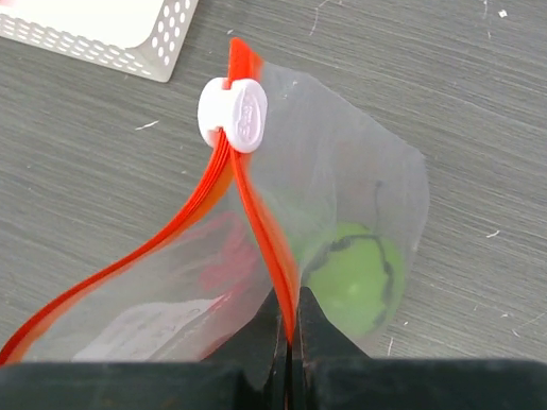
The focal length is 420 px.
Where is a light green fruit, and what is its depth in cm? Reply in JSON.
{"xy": [356, 278], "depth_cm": 37.4}
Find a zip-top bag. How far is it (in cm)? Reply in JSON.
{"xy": [310, 197], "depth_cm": 38.5}
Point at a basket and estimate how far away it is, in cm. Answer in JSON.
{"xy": [122, 27], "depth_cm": 41.5}
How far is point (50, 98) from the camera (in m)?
0.418
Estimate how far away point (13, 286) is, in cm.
40.3
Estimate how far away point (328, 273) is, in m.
0.375
